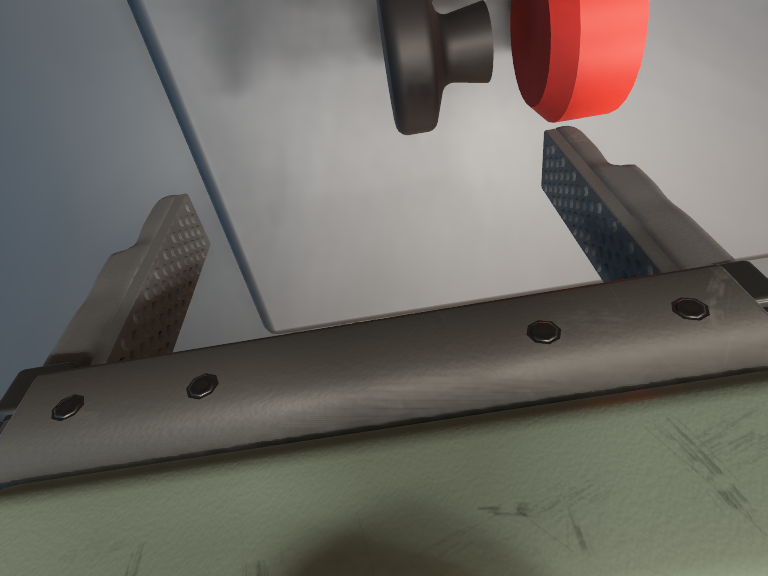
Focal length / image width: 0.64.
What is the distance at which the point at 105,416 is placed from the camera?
0.238 feet

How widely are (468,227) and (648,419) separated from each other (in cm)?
19.6

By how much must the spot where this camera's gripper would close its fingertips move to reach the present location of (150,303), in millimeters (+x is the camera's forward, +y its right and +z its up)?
(-38, -52, -35)

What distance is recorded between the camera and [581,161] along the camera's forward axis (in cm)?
13.4

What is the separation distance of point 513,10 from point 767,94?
0.424 feet

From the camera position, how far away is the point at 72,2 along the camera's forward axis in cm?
19.3

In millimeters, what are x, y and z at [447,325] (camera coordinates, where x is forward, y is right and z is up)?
(76, 10, -6)

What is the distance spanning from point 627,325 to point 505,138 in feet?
0.548

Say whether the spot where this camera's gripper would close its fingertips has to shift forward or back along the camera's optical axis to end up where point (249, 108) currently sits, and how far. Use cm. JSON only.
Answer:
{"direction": "forward", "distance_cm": 4.4}

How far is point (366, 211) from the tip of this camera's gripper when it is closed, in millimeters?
78

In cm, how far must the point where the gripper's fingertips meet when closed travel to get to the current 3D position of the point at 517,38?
7.5

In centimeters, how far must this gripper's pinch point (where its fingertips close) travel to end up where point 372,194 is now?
7.4

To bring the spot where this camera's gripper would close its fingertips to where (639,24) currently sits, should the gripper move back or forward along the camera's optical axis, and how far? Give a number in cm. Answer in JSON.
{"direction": "back", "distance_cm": 2.6}

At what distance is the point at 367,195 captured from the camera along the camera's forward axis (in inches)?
9.20

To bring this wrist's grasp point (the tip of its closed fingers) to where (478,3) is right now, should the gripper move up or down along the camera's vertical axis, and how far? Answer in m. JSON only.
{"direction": "up", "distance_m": 0.055}

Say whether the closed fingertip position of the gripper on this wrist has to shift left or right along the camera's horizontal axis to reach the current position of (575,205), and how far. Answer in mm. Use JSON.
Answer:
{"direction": "right", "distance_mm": 56}

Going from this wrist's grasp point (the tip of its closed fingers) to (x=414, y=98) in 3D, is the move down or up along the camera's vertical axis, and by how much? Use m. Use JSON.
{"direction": "up", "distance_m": 0.024}

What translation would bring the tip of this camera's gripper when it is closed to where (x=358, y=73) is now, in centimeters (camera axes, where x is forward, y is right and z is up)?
(3.9, -0.5, 5.4)

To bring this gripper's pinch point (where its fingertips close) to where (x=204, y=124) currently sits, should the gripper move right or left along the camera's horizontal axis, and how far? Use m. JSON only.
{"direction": "left", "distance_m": 0.069}

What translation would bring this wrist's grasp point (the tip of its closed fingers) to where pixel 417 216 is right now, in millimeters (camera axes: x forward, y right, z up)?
(82, 21, 3)
